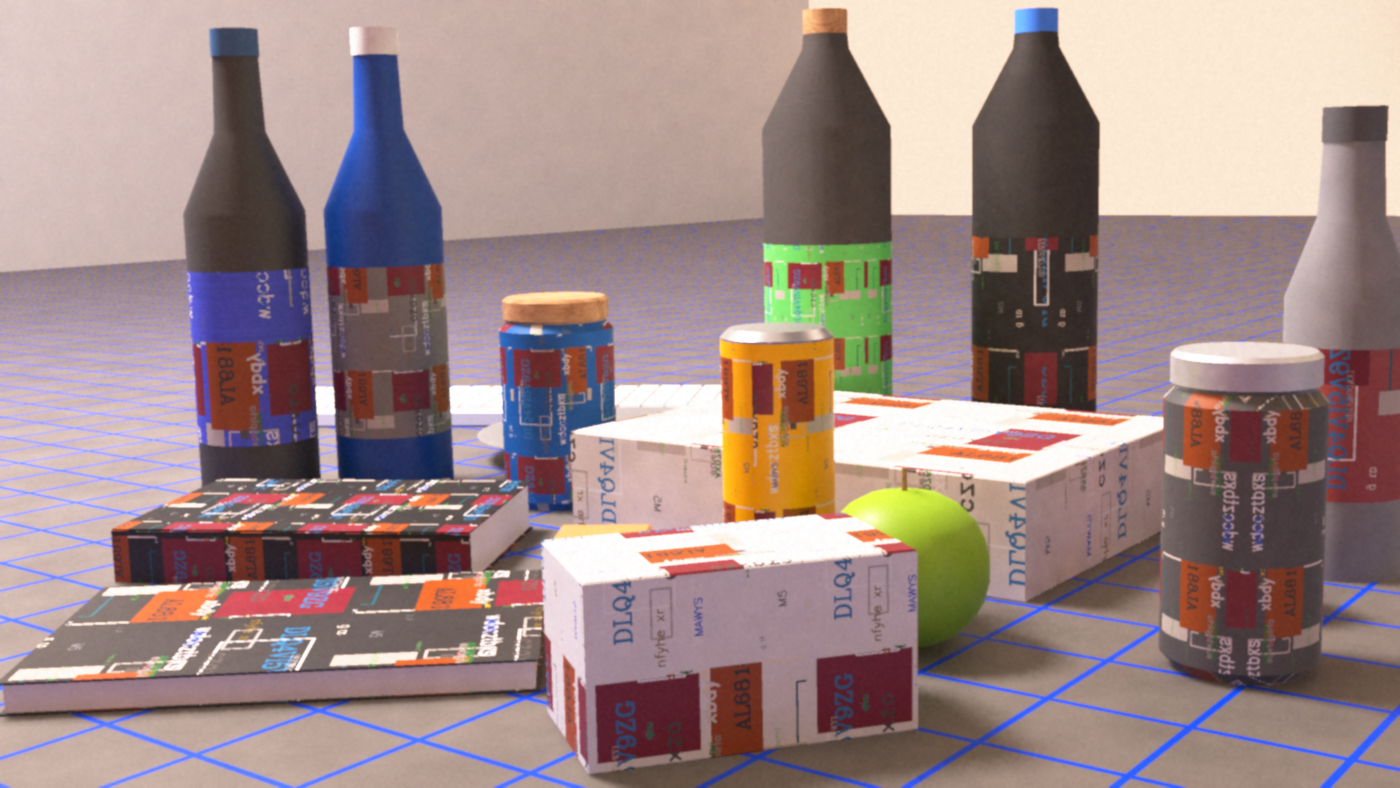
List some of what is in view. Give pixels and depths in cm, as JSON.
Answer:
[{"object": "jar", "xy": [553, 386], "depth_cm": 96.8}]

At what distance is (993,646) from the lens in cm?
69.4

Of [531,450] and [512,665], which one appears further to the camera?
[531,450]

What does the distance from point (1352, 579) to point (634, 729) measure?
40.9cm

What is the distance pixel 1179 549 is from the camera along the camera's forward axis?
0.641m

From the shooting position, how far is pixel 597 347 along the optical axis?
0.977 m

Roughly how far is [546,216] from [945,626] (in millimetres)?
4451

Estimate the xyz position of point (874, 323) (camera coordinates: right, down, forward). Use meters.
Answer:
(0.117, -0.047, 1.073)

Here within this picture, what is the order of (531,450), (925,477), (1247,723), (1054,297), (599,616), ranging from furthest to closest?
(1054,297), (531,450), (925,477), (1247,723), (599,616)

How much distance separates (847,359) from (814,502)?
1.120 feet

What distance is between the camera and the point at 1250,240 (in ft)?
12.299

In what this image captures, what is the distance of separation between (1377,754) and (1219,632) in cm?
8.4

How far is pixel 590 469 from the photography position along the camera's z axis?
91.7 centimetres

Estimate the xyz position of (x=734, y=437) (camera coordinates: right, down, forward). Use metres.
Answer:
(0.016, 0.020, 0.738)

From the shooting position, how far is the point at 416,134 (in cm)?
458.2

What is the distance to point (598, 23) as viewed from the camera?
16.939 ft

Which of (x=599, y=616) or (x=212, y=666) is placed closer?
(x=599, y=616)

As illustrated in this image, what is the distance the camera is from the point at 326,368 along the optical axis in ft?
5.650
